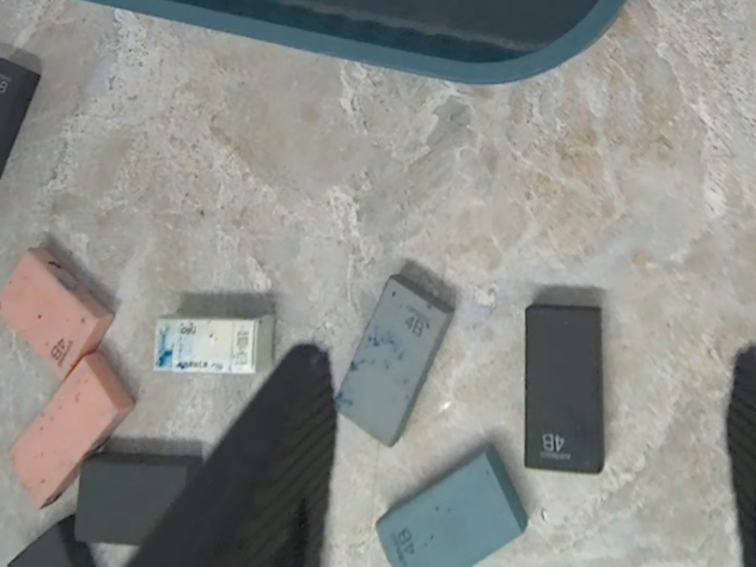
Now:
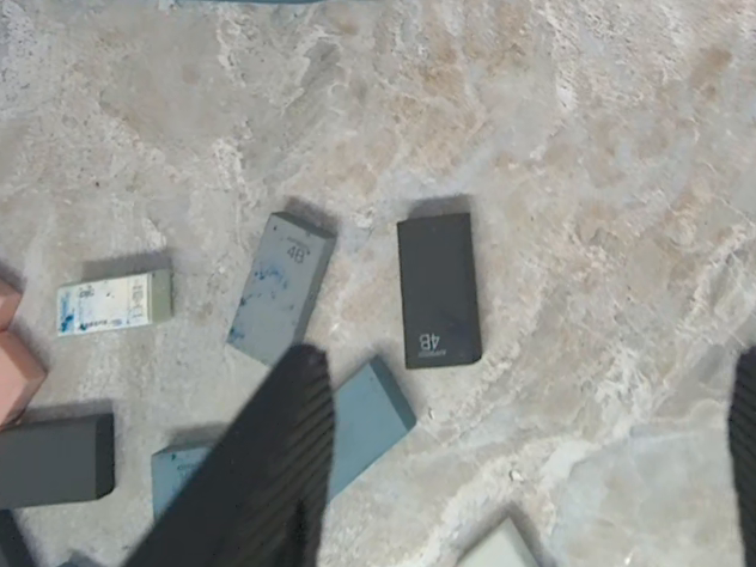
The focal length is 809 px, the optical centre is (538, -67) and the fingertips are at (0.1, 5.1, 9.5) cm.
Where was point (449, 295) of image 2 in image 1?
[577, 395]
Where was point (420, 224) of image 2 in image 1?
[550, 313]
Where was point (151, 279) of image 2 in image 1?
[257, 326]
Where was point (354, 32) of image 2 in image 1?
[488, 96]
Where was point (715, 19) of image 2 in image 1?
out of view
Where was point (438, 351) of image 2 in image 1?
[562, 454]
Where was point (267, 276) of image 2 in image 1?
[382, 344]
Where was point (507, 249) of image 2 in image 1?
[639, 353]
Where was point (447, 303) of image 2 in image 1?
[575, 403]
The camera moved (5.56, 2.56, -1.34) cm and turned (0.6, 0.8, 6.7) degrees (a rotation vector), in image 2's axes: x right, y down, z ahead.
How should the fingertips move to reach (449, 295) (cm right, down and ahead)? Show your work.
Match in image 1: (577, 395)
Lens distortion: small
Without the rotation = (577, 395) rotated by (-0.6, -0.8, -6.7) degrees = (620, 399)
Shift in x = 620 − 449 = 171 px
Pixels from centre = 620 − 538 = 82 px
Depth = (focal length × move right − pixels from centre × move ahead) ÷ shift = (809 × 5.56 − 82 × (-1.34)) ÷ 171 = (4498.04 − (-109.88)) ÷ 171 = 4607.92 ÷ 171 = 26.9 cm
Right of the camera ≈ -3.0 cm
Down from the camera ≈ 11.3 cm
From the fingertips = (right, down, depth) − fingertips = (-3.0, 11.3, 26.9) − (0.1, 5.1, 9.5) = (-3.1, 6.2, 17.4) cm
Between the fingers? no
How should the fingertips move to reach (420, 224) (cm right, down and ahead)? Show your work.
Match in image 1: (550, 313)
Lens distortion: small
Without the rotation = (550, 313) rotated by (-0.6, -0.8, -6.7) degrees = (584, 320)
Shift in x = 584 − 420 = 164 px
Pixels from centre = 584 − 538 = 46 px
Depth = (focal length × move right − pixels from centre × move ahead) ÷ shift = (809 × 5.56 − 46 × (-1.34)) ÷ 164 = (4498.04 − (-61.64)) ÷ 164 = 4559.68 ÷ 164 = 27.8 cm
Right of the camera ≈ -4.0 cm
Down from the camera ≈ 9.3 cm
From the fingertips = (right, down, depth) − fingertips = (-4.0, 9.3, 27.8) − (0.1, 5.1, 9.5) = (-4.1, 4.2, 18.3) cm
Between the fingers? no
